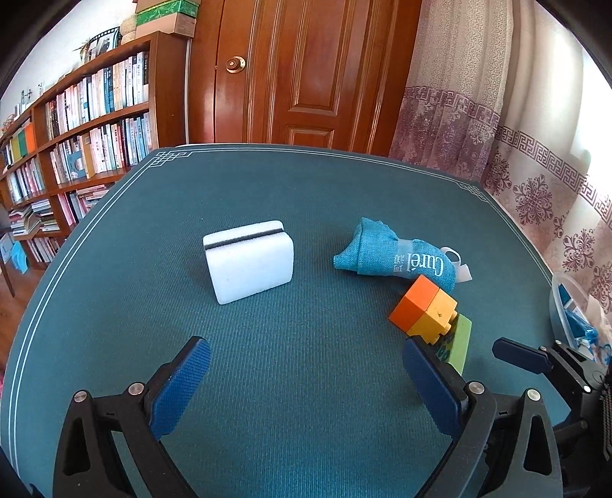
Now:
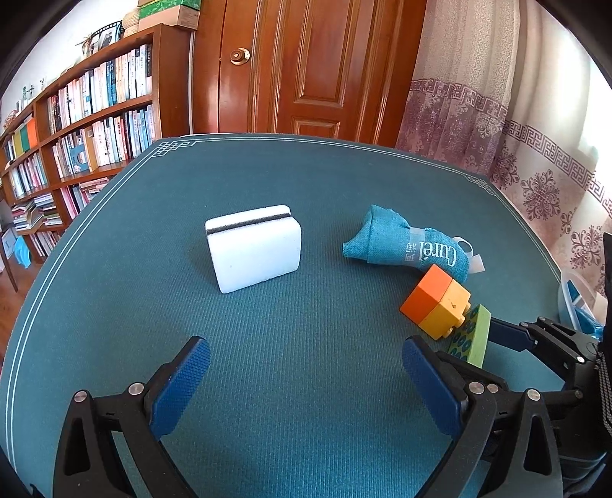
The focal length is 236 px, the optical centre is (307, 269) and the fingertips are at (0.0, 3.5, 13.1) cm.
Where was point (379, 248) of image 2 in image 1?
[368, 260]
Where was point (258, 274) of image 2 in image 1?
[253, 286]
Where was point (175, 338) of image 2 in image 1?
[175, 346]
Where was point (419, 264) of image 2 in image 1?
[407, 275]
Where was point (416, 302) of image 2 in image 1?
[404, 311]
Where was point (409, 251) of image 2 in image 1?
[397, 262]
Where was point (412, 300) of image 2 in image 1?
[400, 309]
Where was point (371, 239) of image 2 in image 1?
[360, 252]
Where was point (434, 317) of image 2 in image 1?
[421, 325]
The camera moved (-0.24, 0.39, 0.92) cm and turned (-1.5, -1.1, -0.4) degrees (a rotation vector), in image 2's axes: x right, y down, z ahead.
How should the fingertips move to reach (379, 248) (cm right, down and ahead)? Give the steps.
Match in image 1: (368, 260)
Lens distortion: small
Corrected for the turn = (368, 260) rotated by (1.5, 1.1, 0.4) degrees = (373, 254)
Disparity in x = 373 - 379 = -6 px, too small to triangulate
Estimated depth ≈ 16.6 cm
Right of the camera = (x - centre x) · depth / focal length = (379 - 307) · 16.6 / 236 = 5.1 cm
Down from the camera = (y - centre y) · depth / focal length = (248 - 269) · 16.6 / 236 = -1.5 cm
From the fingertips = (right, down, depth) - fingertips = (5.1, -1.5, 16.6) - (0.0, 3.5, 13.1) = (5.1, -5.0, 3.5) cm
Would the fingertips close on that exact spot? no
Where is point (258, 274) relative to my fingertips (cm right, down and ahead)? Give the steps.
Match in image 1: (253, 286)
Lens distortion: small
Corrected for the turn = (253, 286) rotated by (1.5, 1.1, 0.4) degrees = (258, 279)
Disparity in y = 279 - 274 = 5 px, too small to triangulate
Estimated depth ≈ 15.9 cm
Right of the camera = (x - centre x) · depth / focal length = (258 - 307) · 15.9 / 236 = -3.3 cm
Down from the camera = (y - centre y) · depth / focal length = (274 - 269) · 15.9 / 236 = 0.3 cm
From the fingertips = (right, down, depth) - fingertips = (-3.3, 0.3, 15.9) - (0.0, 3.5, 13.1) = (-3.3, -3.2, 2.8) cm
Would the fingertips close on that exact spot? no
